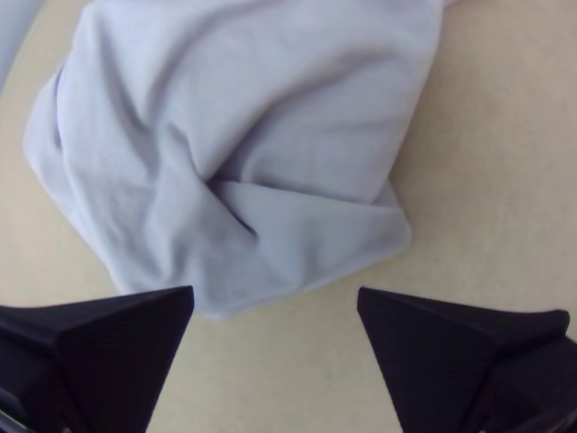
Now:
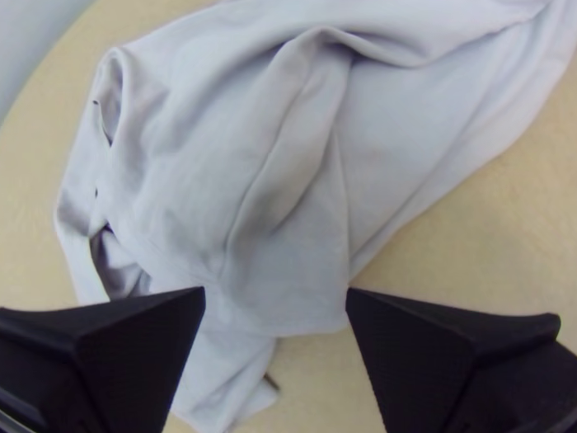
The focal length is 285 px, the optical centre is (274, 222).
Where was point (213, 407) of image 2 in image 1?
hidden
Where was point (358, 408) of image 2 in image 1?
[186, 380]
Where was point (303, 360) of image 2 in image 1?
hidden
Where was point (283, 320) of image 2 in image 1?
hidden
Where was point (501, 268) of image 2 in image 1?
[310, 295]
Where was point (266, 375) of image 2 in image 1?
hidden
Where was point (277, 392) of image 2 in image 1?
hidden
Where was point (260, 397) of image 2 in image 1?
hidden
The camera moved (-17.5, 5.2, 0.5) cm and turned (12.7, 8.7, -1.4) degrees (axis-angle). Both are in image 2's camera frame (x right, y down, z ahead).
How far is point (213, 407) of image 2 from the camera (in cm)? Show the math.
In image 1: hidden, so can't triangulate
Depth by eye ≈ 15.2 cm
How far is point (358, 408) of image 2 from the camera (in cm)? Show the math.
In image 1: (186, 380)
Lens distortion: too large to triangulate
Depth by eye ≈ 16.7 cm
